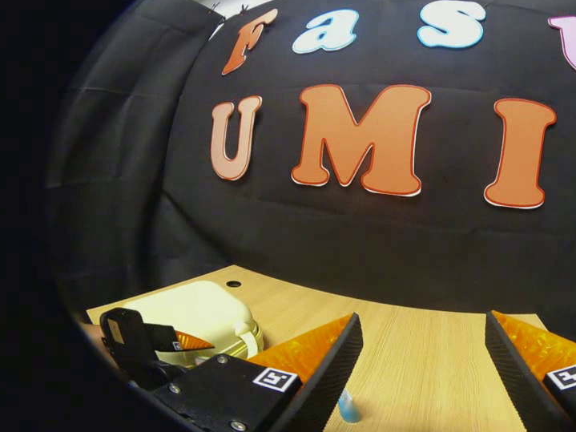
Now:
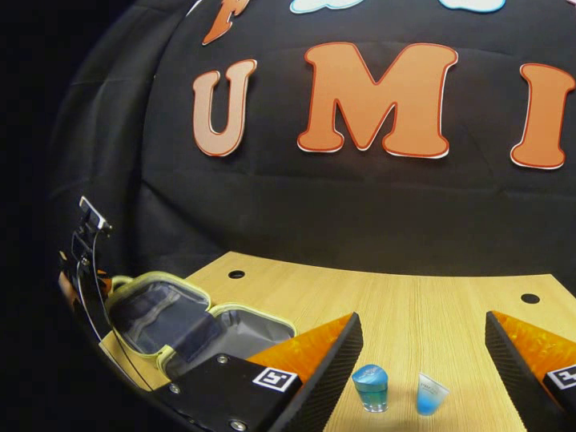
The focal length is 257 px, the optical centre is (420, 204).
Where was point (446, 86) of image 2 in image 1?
[419, 126]
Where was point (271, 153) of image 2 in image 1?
[271, 182]
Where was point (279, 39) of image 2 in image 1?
[282, 77]
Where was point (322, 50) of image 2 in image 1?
[314, 92]
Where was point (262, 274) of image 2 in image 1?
[256, 287]
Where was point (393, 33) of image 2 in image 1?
[375, 74]
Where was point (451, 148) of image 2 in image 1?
[423, 187]
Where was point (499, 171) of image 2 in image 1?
[473, 209]
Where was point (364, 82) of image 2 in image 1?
[347, 124]
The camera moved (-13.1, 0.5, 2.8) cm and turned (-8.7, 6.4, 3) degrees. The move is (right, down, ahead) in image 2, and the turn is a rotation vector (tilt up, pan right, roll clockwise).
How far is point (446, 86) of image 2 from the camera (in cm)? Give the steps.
In image 1: (419, 126)
Lens distortion: too large to triangulate
Depth by eye ≈ 50.5 cm
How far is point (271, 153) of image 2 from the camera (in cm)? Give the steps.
In image 1: (271, 182)
Lens distortion: too large to triangulate
Depth by eye ≈ 55.1 cm
